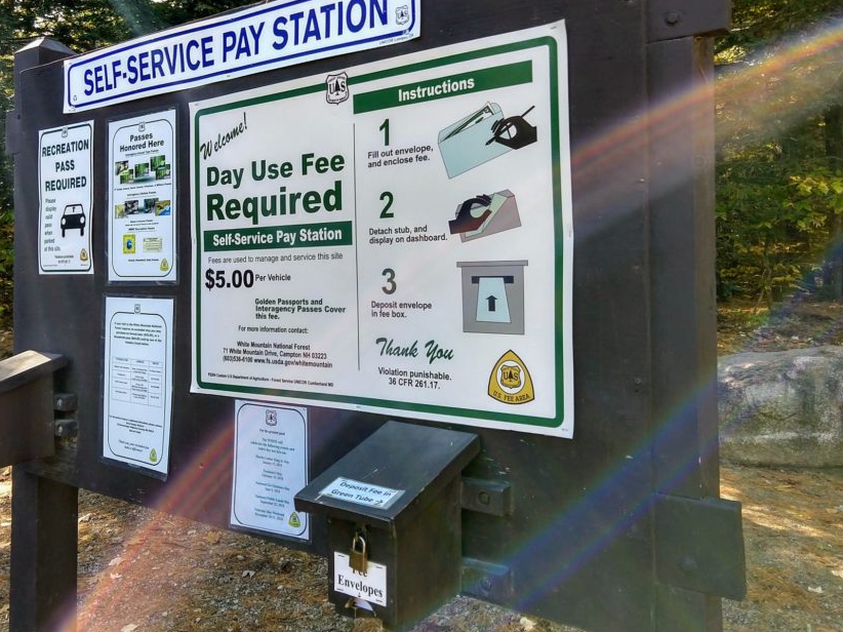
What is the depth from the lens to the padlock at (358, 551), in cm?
137.7
